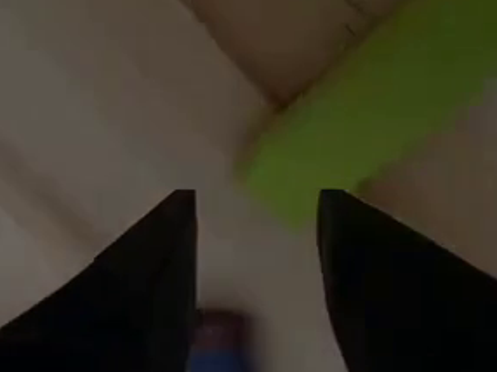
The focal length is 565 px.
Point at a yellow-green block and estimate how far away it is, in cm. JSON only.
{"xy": [400, 85], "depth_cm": 12.1}
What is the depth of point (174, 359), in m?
0.08
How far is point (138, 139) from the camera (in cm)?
15.7
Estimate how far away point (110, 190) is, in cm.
16.8
